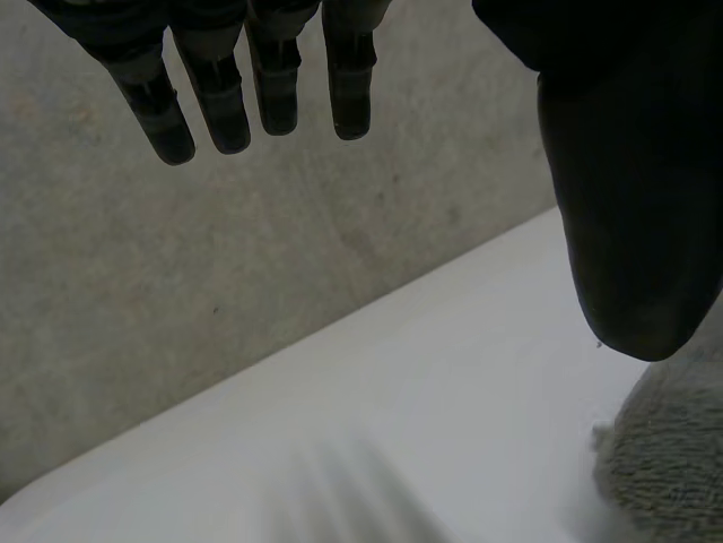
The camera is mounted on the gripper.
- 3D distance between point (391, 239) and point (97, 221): 43 centimeters
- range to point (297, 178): 68 centimeters
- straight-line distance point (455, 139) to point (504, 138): 10 centimeters
